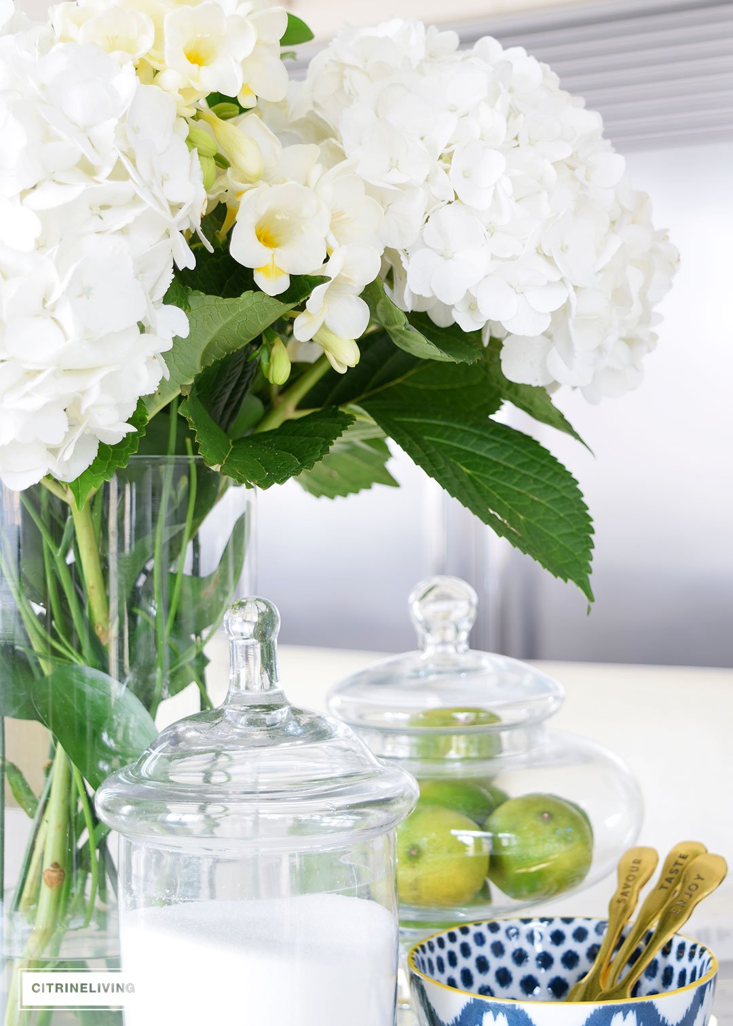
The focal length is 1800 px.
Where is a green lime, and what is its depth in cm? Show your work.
Location: (538, 845)
Edges: (490, 879), (584, 813)
Apparent span = √((584 − 490)² + (879 − 813)²) = 115 px
True span ≈ 5.5 cm
Distance = focal length × true span ÷ apparent span = 1800 × 5.5 ÷ 115 = 86.1 cm
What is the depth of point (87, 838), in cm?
80.4
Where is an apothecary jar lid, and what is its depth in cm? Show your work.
Location: (256, 764)
Edges: (100, 789), (407, 774)
Apparent span = √((407 − 100)² + (789 − 774)²) = 307 px
True span ≈ 11.9 cm
Distance = focal length × true span ÷ apparent span = 1800 × 11.9 ÷ 307 = 69.8 cm
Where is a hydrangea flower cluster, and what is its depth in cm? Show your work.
Location: (496, 201)
Edges: (343, 32), (641, 373)
Apparent span = √((641 − 343)² + (373 − 32)²) = 453 px
True span ≈ 20.2 cm
Distance = focal length × true span ÷ apparent span = 1800 × 20.2 ÷ 453 = 80.3 cm
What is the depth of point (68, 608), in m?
0.813
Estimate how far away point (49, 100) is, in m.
0.694
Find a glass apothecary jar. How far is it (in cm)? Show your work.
Location: (486, 772)
Edges: (409, 599), (550, 898)
Apparent span = √((550 − 409)² + (898 − 599)²) = 331 px
True span ≈ 16.5 cm
Distance = focal length × true span ÷ apparent span = 1800 × 16.5 ÷ 331 = 89.7 cm
